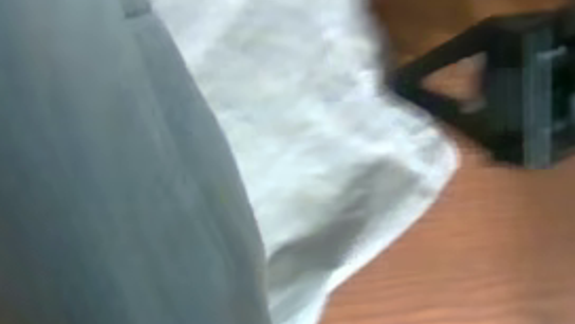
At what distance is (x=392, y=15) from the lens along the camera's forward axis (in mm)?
431

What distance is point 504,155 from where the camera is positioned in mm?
320

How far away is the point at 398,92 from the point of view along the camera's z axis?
38.3 cm

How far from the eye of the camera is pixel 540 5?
1.697ft

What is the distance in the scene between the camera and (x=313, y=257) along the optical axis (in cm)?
32.8

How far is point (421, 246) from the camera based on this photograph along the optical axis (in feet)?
1.443

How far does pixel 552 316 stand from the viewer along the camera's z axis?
517 mm

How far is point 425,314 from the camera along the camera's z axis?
0.440m

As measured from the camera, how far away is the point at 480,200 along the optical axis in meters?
0.474
